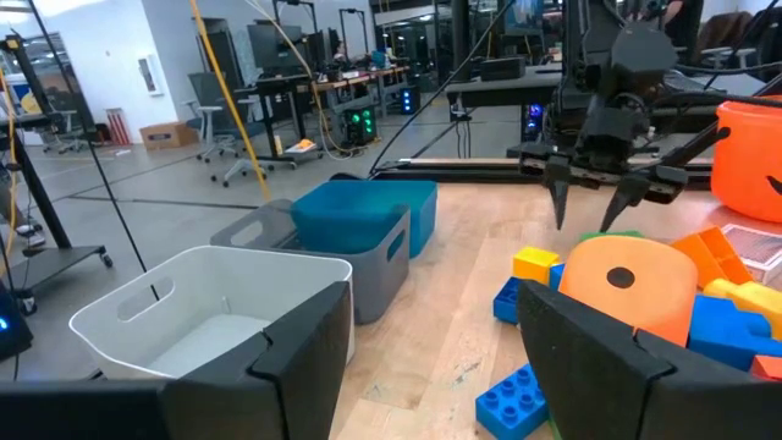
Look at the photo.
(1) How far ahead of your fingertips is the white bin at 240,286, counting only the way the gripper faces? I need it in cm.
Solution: Close to 26.1 cm.
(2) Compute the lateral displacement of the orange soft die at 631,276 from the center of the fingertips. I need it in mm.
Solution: 149 mm right.
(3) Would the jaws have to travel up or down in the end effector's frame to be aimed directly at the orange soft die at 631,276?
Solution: It's down.
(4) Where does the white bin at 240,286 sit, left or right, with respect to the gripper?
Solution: It's left for the white bin at 240,286.
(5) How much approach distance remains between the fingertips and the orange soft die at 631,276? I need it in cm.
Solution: 14.1 cm ahead.
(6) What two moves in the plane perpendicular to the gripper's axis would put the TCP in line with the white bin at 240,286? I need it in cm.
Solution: You'd move 16.9 cm left and 14.3 cm down.
